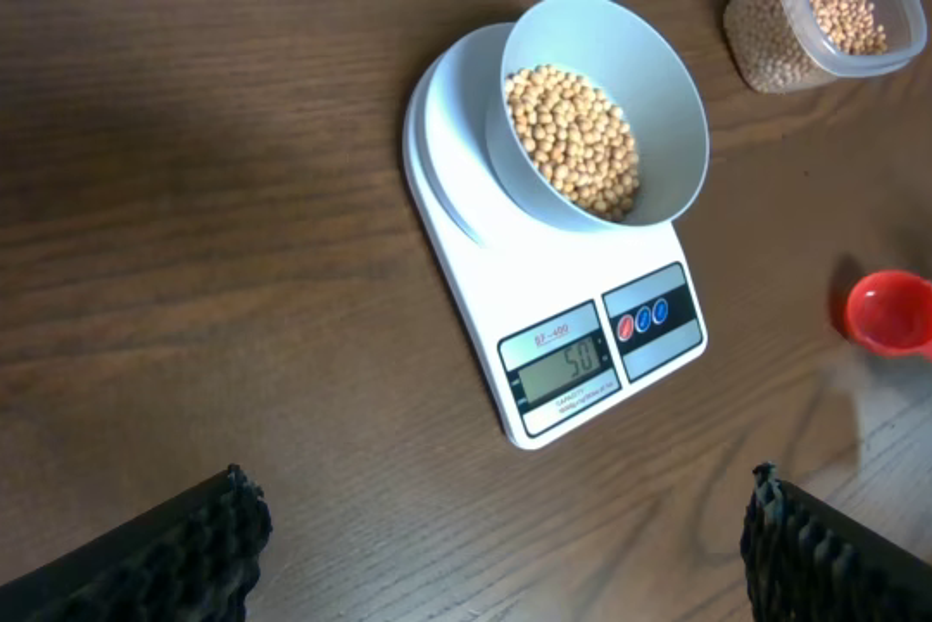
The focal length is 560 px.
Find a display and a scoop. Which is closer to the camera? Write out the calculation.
Display: at (568, 363), depth ≈ 31.2 cm
Scoop: at (894, 317), depth ≈ 44.3 cm
Comparison: 31.2 < 44.3
Closer: display
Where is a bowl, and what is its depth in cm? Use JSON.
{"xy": [587, 37], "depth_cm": 29.8}
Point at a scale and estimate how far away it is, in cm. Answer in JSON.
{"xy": [577, 301], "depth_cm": 31.6}
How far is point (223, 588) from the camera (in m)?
0.09
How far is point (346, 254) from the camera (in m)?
0.29
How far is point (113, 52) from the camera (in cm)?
25.7
